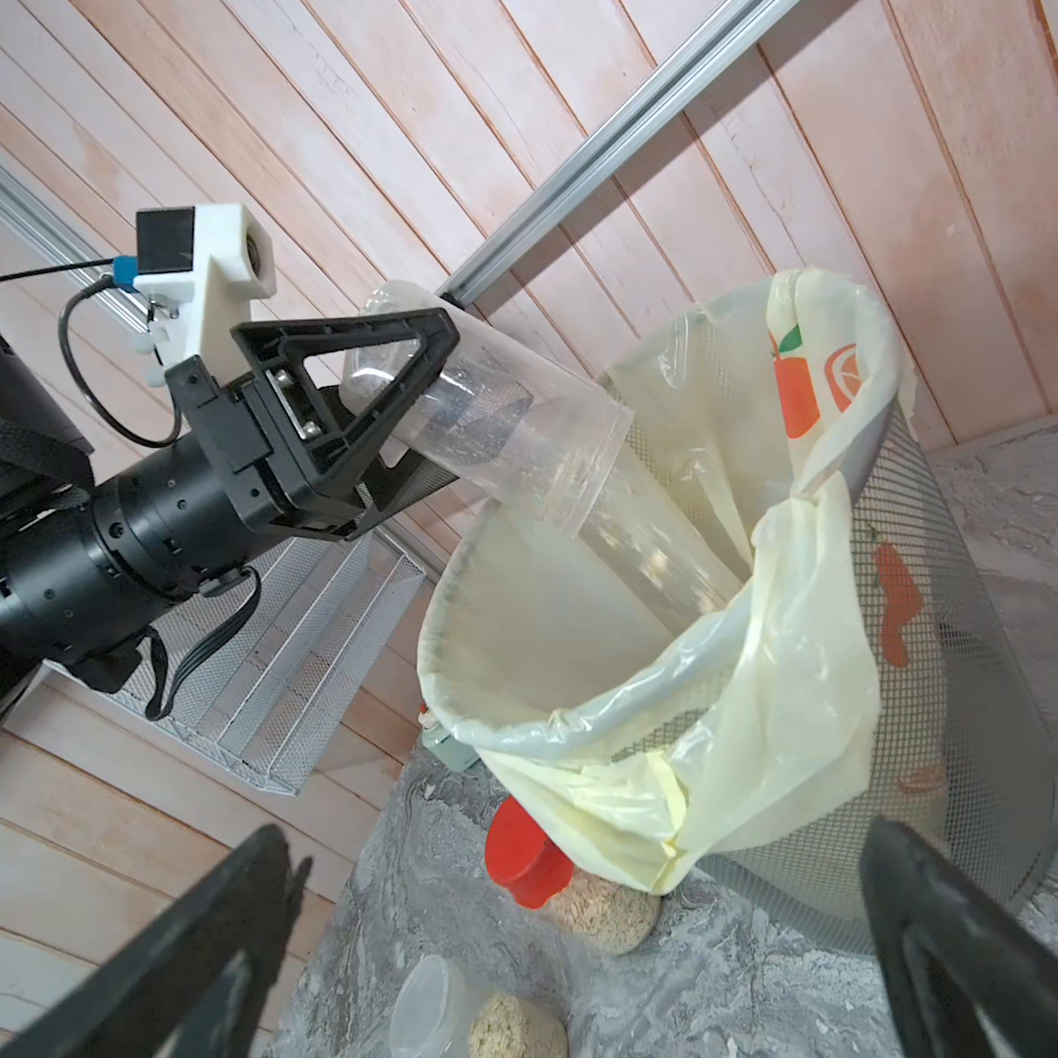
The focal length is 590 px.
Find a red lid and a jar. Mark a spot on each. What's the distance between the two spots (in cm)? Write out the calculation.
Red lid: pixel (528, 865), depth ≈ 38.6 cm
Jar: pixel (605, 912), depth ≈ 41.1 cm
Gap in the image plane ≈ 6.8 cm
Depth gap = 41.1 - 38.6 = 2.5 cm
Total distance = sqrt(gap in the image plane^2 + depth gap^2) = sqrt(6.8^2 + 2.5^2) = 7.2 cm
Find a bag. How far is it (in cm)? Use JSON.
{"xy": [669, 743], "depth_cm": 19.9}
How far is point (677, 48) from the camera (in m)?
0.451
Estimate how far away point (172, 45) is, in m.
0.555
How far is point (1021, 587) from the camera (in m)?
0.420
